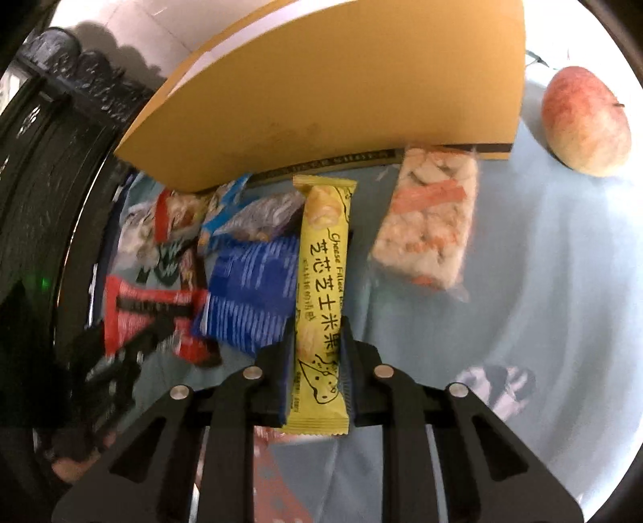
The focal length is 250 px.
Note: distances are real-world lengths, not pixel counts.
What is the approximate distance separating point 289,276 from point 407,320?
7.2 centimetres

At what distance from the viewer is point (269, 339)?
133 millimetres

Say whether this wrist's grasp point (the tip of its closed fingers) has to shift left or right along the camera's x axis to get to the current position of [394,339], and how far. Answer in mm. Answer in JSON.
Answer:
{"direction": "right", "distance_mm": 42}

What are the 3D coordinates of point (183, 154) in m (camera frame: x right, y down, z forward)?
(-0.115, -0.092, 0.172)

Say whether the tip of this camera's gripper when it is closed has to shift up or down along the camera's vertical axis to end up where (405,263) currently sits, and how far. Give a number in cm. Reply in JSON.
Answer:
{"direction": "up", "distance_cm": 3.6}

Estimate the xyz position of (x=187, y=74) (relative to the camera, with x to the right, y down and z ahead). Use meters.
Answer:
(-0.176, -0.252, 0.221)

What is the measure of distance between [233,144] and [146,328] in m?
0.147

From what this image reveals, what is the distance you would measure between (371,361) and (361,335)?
0.055m

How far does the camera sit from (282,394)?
0.073 metres

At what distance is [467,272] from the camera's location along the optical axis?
0.408ft

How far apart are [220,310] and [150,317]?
0.060 m

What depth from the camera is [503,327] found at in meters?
0.106

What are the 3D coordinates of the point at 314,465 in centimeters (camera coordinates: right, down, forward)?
(-0.3, 13.6, 12.6)

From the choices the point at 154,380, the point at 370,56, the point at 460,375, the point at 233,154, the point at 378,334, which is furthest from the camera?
the point at 154,380

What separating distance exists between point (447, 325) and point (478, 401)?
0.068 metres

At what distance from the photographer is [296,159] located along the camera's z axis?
0.176 meters

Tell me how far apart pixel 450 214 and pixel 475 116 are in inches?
2.56

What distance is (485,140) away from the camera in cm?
11.7

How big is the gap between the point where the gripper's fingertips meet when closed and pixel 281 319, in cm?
2.3

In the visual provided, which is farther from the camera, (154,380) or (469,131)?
(154,380)

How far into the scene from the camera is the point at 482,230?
12.6cm

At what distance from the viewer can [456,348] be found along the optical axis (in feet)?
0.379

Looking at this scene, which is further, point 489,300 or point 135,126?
point 135,126

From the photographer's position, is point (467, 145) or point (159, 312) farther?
point (159, 312)

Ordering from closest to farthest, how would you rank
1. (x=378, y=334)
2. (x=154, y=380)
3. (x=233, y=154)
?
(x=378, y=334), (x=233, y=154), (x=154, y=380)

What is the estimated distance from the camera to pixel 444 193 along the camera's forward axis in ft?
0.375

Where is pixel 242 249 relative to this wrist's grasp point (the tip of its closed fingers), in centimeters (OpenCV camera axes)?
(-5.2, -4.6, 2.9)
